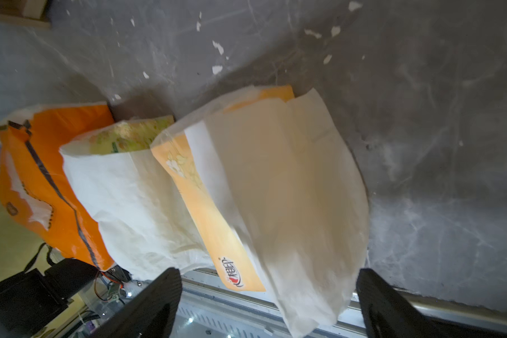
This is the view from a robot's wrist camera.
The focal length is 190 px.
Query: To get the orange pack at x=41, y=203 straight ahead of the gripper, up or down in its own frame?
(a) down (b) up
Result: (a) down
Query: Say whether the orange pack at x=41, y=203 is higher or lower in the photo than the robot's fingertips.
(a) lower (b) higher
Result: (b) higher
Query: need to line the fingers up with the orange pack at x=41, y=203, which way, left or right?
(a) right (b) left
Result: (b) left
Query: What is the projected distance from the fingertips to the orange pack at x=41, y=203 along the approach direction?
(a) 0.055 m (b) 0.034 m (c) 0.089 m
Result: (c) 0.089 m
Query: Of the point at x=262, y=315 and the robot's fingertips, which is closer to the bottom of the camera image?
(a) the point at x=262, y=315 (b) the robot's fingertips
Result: (a) the point at x=262, y=315
